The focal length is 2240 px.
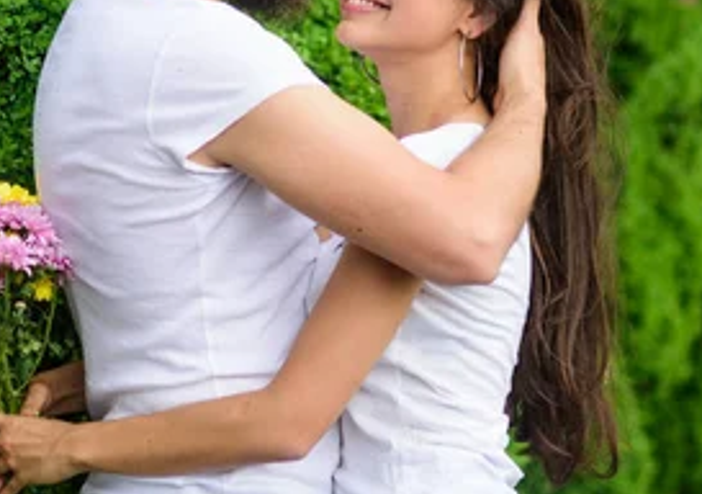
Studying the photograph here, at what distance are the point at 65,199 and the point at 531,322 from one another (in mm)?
676

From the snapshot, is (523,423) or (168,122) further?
(523,423)

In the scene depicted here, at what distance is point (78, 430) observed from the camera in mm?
2848

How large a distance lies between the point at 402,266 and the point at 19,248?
1.72 ft

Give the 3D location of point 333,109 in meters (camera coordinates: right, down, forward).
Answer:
(-0.02, -0.16, 2.68)

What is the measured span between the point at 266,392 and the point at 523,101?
519 millimetres

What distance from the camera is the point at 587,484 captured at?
560 centimetres

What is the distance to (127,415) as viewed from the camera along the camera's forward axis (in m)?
2.84

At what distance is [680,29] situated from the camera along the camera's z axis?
6.83 meters

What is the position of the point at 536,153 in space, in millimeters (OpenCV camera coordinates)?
(235, -119, 2842)

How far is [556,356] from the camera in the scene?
10.3ft

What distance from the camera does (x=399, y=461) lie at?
2.81 metres

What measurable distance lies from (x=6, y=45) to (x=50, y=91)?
595mm

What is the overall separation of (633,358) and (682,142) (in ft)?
2.59

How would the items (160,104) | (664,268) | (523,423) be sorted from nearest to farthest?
(160,104) → (523,423) → (664,268)

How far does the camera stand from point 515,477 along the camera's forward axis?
292 centimetres

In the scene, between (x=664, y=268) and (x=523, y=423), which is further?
(x=664, y=268)

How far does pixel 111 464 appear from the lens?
2.80m

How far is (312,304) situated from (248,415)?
215 millimetres

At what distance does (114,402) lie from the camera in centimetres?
291

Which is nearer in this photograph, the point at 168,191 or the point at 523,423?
the point at 168,191

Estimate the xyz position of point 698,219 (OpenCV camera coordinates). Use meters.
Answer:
(0.98, -0.08, 6.28)

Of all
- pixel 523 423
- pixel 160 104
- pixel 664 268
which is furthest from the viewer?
pixel 664 268
